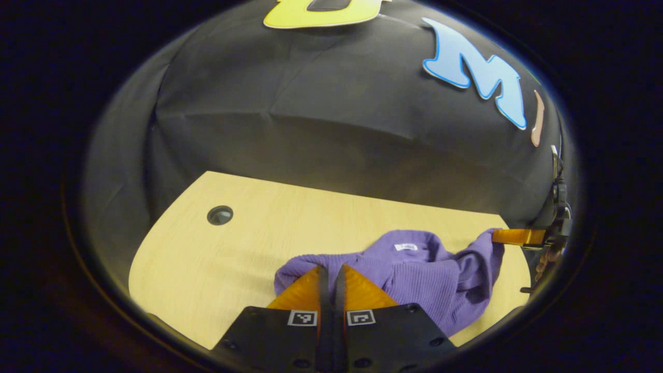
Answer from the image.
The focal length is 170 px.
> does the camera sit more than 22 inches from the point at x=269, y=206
no
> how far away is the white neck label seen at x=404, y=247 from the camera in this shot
about 11 inches
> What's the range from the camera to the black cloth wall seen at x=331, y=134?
about 14 inches
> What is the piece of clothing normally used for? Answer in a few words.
Wearing on the body
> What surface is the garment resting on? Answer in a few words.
A light wooden tabletop
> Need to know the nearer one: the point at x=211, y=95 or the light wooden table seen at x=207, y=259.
the light wooden table seen at x=207, y=259
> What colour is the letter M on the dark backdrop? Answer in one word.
Blue
